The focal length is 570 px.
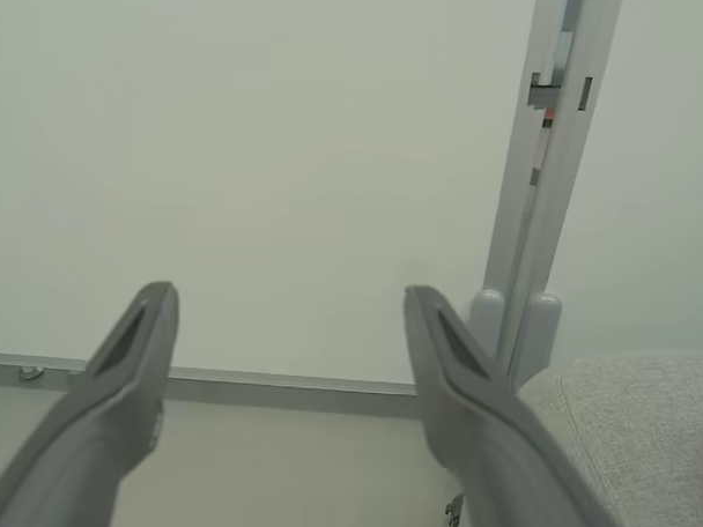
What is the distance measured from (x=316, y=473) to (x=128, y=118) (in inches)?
19.47

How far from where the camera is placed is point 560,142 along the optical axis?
0.636 meters

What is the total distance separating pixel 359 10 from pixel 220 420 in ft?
1.853

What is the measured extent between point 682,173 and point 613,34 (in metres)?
0.172

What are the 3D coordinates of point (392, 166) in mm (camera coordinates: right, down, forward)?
(46, -108, 645)

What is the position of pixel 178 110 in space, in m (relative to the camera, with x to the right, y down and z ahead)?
(-0.191, -0.171, 0.607)

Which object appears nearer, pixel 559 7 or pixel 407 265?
pixel 559 7

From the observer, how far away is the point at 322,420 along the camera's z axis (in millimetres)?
818

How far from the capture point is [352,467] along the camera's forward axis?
744 millimetres

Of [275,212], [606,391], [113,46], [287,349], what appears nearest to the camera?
[606,391]

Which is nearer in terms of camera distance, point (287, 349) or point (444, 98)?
point (444, 98)

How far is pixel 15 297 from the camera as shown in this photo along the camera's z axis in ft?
2.342

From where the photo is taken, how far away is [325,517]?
67.1cm

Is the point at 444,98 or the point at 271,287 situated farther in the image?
the point at 271,287

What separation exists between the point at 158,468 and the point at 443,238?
458mm

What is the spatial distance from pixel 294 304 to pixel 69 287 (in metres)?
0.300

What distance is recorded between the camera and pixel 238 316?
734 millimetres

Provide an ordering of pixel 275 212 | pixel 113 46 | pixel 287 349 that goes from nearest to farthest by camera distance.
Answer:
pixel 113 46 < pixel 275 212 < pixel 287 349

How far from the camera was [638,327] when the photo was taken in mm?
735

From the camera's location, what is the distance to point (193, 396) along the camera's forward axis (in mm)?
824

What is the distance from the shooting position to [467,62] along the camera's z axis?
0.598m

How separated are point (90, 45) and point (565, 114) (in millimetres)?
510

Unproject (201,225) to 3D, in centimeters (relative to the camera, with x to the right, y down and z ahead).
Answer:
(-18.1, -4.6, 67.3)
